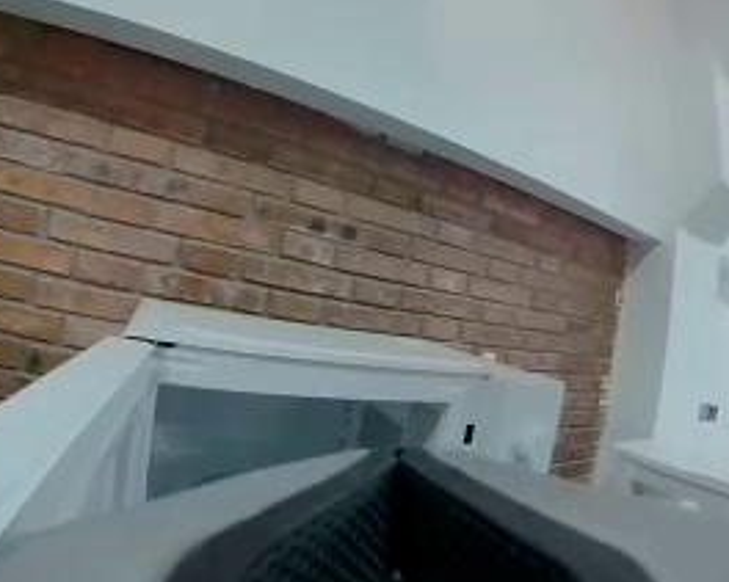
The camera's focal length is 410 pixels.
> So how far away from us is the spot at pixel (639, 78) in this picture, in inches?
45.5 inches
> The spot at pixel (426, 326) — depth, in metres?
0.995 metres
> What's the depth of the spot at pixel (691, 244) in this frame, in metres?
1.222 metres
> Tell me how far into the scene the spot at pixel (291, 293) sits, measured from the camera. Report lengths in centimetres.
85.2 centimetres
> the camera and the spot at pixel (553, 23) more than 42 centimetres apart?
yes
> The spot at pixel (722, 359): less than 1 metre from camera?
no
